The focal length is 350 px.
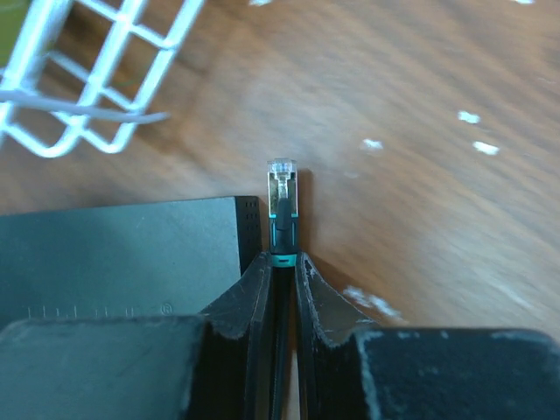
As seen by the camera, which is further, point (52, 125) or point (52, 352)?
point (52, 125)

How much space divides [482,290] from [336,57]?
0.112 meters

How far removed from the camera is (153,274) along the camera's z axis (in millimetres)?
147

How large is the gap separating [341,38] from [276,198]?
7.3 centimetres

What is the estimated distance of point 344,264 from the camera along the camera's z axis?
0.488 feet

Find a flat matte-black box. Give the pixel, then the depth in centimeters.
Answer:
[122,254], 15.1 centimeters

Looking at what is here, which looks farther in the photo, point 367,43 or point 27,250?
point 27,250

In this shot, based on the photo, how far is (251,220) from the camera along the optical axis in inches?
5.84

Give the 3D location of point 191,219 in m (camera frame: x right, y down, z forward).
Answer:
(-0.039, 0.002, 0.142)

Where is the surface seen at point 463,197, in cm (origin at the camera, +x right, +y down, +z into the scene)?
(6.9, -0.7, 13.4)

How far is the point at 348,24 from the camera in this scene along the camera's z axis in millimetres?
143

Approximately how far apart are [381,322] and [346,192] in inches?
2.26

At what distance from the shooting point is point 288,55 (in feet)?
0.493

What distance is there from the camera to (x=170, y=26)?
16.5cm

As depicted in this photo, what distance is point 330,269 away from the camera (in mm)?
151

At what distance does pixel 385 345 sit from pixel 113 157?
0.182 m

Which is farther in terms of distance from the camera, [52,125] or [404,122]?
[52,125]

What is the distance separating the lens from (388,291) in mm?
144
